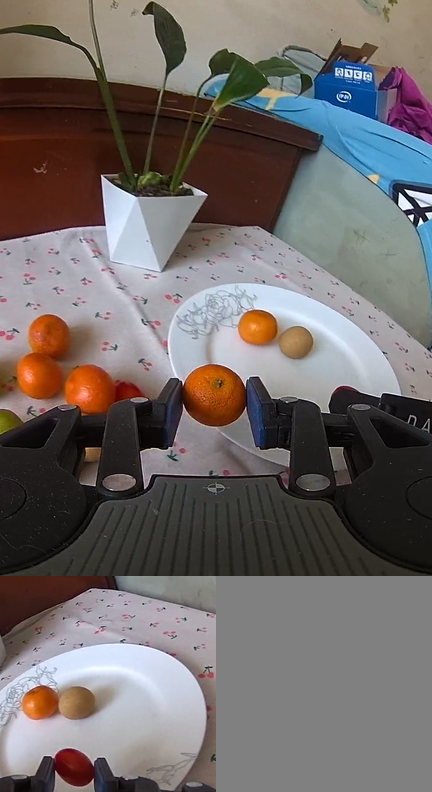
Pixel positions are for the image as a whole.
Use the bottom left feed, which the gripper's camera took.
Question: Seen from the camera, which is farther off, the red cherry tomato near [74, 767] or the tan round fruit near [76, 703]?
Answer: That would be the tan round fruit.

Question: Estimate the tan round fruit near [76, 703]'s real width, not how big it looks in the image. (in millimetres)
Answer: It's about 30 mm across.

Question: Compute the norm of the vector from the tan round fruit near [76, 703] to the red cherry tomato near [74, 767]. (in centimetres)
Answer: It's about 10.5 cm.

